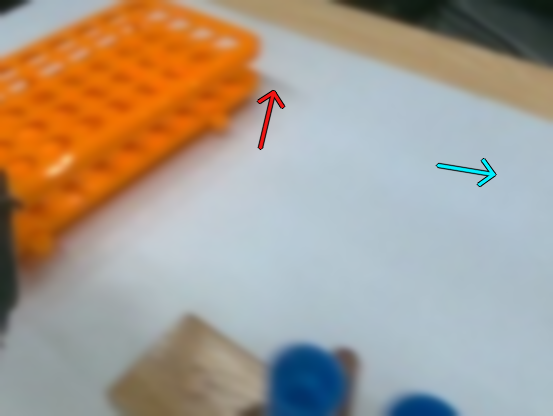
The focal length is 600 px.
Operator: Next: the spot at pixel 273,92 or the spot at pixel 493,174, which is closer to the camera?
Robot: the spot at pixel 493,174
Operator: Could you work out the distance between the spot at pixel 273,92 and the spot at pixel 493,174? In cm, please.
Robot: 15.7 centimeters
